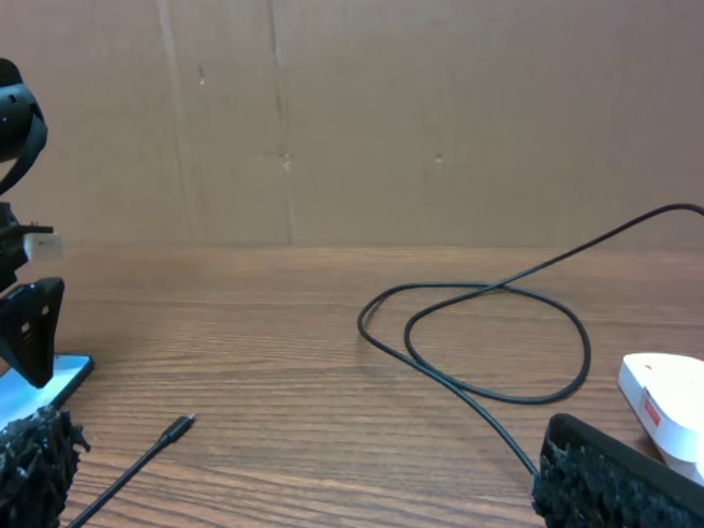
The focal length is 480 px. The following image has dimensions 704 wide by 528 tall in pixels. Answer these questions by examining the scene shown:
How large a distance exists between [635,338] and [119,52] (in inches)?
25.17

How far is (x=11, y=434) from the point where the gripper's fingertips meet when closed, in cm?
5.3

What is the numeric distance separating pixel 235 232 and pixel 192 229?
0.208 ft

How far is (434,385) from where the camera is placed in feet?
1.248

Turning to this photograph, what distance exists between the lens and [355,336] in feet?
1.461

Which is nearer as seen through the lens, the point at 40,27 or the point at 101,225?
the point at 40,27

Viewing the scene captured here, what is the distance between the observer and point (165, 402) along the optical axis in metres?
0.371

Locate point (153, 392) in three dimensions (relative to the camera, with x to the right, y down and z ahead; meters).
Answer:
(-0.165, 0.107, 0.382)

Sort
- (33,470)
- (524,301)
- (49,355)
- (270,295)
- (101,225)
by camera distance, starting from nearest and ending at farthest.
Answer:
(33,470), (49,355), (524,301), (270,295), (101,225)

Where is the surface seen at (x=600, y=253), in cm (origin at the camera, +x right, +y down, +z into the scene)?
(29.0, -1.3, 58.0)

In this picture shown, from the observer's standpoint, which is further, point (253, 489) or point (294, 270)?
point (294, 270)

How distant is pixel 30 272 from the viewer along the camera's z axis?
2.004 feet

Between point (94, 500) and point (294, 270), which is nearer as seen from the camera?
point (94, 500)

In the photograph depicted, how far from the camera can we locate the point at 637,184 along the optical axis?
0.561 meters

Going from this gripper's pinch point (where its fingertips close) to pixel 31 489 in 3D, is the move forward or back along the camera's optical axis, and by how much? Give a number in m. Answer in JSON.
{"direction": "back", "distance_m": 0.018}

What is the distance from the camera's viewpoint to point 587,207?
1.899ft

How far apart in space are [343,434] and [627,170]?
0.444m

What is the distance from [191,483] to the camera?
301mm

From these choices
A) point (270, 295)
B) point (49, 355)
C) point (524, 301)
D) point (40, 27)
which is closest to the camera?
point (49, 355)

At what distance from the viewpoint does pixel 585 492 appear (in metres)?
0.085

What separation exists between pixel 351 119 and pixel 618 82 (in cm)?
28.5

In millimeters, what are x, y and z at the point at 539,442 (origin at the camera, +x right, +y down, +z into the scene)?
(123, 118, 325)

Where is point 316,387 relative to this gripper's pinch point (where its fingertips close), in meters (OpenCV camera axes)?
(-0.021, 0.065, 0.288)

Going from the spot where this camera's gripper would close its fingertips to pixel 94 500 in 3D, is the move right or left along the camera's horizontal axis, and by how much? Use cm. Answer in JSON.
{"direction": "left", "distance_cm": 15.6}

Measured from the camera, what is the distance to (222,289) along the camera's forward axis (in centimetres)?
53.8

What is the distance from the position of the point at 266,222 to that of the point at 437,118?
25.6cm

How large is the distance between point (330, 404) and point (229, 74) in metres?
0.413
